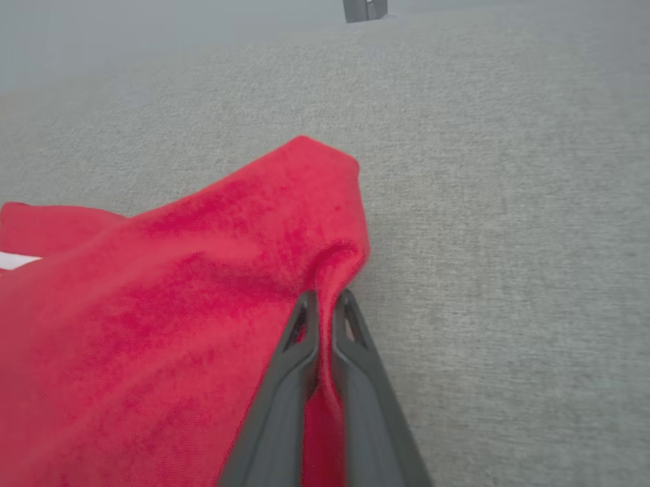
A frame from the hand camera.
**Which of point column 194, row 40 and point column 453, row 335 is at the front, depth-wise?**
point column 453, row 335

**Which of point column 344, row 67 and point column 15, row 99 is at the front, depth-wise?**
point column 344, row 67

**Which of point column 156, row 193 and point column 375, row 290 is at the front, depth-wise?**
point column 375, row 290

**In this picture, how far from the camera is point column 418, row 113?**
18.9 cm

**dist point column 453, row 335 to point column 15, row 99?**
49.5 cm

